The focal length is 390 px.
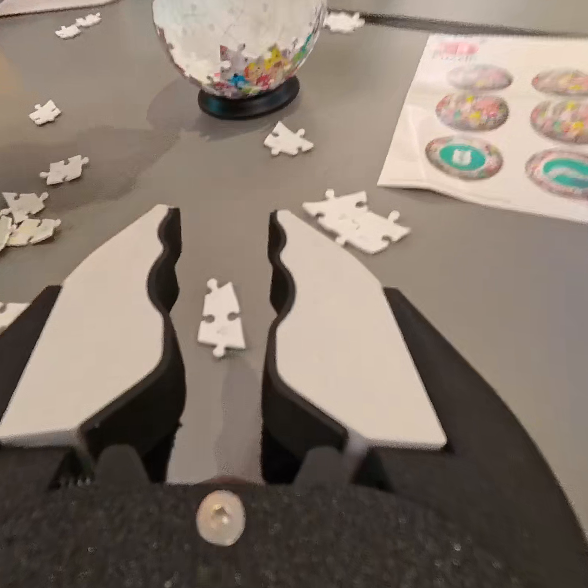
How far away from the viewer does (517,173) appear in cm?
26.5

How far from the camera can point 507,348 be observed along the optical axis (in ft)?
0.670

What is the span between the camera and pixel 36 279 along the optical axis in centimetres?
22.7

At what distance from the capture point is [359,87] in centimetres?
32.8

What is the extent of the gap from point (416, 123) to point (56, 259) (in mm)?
272

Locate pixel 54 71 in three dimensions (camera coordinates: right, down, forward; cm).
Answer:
(-27.2, -25.3, 37.9)

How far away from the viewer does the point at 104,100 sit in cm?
34.0

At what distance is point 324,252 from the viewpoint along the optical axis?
10.6 cm

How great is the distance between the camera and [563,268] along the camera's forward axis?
0.746ft

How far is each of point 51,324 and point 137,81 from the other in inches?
14.77

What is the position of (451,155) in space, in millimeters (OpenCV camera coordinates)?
(102, -95, 276)

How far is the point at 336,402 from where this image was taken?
7.3 centimetres

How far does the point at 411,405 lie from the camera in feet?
0.245

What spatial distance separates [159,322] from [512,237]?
0.218m

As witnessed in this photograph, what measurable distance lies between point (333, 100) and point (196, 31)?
122 mm

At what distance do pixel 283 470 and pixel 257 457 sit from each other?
0.038 ft

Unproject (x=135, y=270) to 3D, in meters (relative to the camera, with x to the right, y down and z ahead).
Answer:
(-0.039, -0.006, 0.091)
